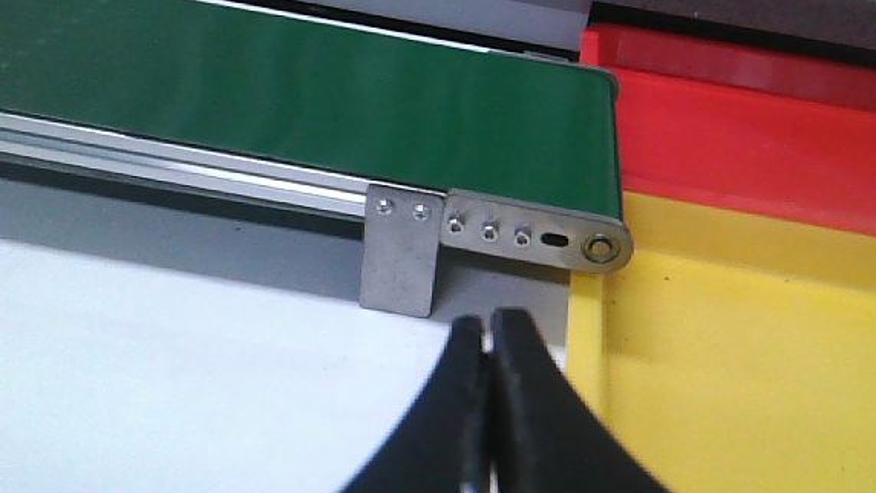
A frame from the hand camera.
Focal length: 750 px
The left/right gap between the gripper fingers and the yellow tray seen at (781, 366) measures 13.4 centimeters right.
The forward offset of the yellow tray from the gripper's fingertips along the gripper's pointing direction is 20.1 centimeters.
